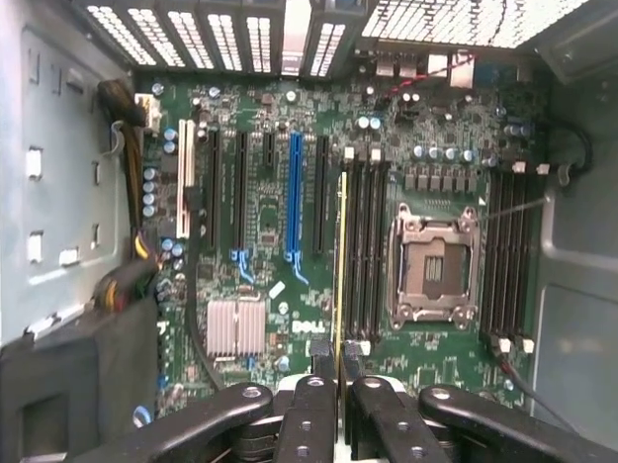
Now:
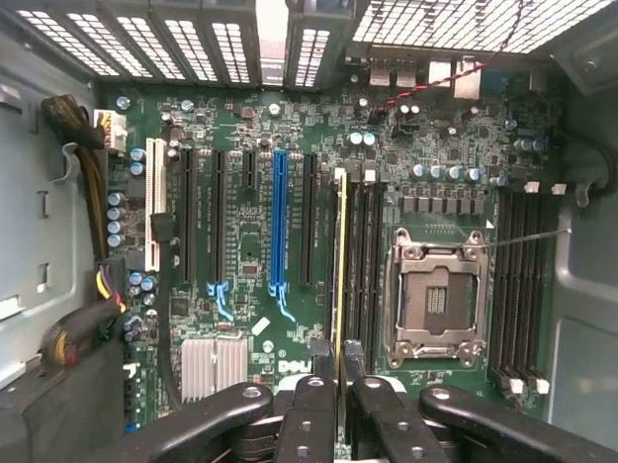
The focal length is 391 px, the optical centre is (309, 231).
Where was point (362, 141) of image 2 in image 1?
[369, 126]
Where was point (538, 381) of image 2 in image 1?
[524, 341]
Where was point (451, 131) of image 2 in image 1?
[447, 117]
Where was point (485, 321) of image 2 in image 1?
[478, 287]
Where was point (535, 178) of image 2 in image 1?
[522, 159]
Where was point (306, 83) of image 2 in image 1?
[319, 73]
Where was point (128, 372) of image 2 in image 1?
[159, 329]
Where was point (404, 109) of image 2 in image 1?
[406, 97]
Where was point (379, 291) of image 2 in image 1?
[382, 259]
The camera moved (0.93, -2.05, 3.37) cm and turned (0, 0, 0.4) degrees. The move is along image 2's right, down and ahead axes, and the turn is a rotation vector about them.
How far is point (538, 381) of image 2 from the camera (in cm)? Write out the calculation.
Same point in image 1: (524, 341)
Lens distortion: small
Corrected for the turn = (524, 341) rotated by (0, 0, -0.4) degrees = (525, 339)
Parallax in y = 339 − 381 = -42 px
Pixels from centre = 339 − 231 = 108 px
Depth = (focal length × move down − pixels from centre × move ahead) / parallax = (391 × (-2.05) − 108 × 3.37) / (-42) = (-801.55 − 363.96) / (-42) = -1165.51 / (-42) = 27.8 cm
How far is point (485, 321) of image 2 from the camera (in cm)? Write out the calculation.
Same point in image 1: (478, 287)
Lens distortion: small
Corrected for the turn = (478, 287) rotated by (0, 0, -0.4) degrees = (478, 286)
Parallax in y = 286 − 321 = -35 px
Pixels from centre = 286 − 231 = 55 px
Depth = (focal length × move down − pixels from centre × move ahead) / parallax = (391 × (-2.05) − 55 × 3.37) / (-35) = (-801.55 − 185.35) / (-35) = -986.9 / (-35) = 28.2 cm
